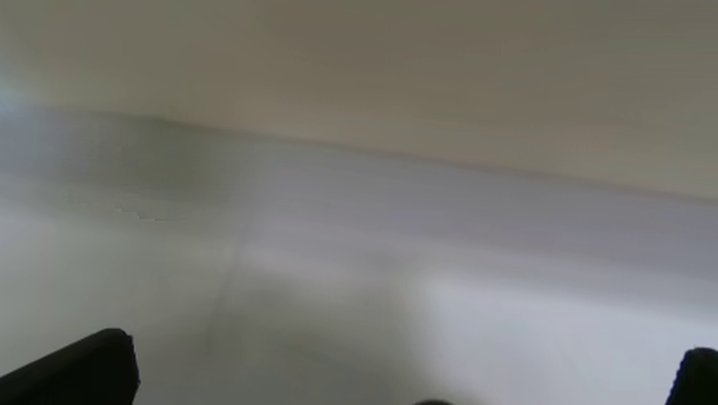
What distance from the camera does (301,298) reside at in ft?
0.71

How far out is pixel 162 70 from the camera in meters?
0.25

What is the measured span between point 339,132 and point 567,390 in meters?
0.14

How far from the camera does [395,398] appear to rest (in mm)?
193

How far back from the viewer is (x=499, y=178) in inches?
9.95

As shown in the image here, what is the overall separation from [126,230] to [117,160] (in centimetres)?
4.2

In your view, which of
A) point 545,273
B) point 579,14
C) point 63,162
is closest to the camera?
point 579,14

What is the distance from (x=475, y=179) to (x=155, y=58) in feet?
0.49

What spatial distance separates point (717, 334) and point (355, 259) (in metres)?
0.14

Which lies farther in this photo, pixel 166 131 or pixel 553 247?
pixel 166 131

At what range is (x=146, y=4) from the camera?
22.5 cm

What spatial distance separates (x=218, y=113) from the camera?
265 mm

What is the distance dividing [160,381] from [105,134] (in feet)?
0.43

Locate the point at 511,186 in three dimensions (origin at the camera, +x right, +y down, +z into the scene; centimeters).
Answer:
(6.8, -0.7, 24.9)

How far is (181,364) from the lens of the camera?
20.3cm

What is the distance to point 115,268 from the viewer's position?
0.748 feet

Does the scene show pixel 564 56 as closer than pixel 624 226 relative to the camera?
Yes

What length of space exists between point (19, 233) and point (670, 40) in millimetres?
264

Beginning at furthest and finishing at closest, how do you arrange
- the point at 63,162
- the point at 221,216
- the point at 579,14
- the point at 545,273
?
the point at 63,162 > the point at 221,216 > the point at 545,273 > the point at 579,14

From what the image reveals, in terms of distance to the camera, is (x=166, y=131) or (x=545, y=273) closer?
(x=545, y=273)

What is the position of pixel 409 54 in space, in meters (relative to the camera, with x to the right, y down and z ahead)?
(0.020, -0.057, 0.218)

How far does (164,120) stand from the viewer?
27.7cm

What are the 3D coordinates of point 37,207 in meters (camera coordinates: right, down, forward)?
(-0.140, 0.002, 0.248)
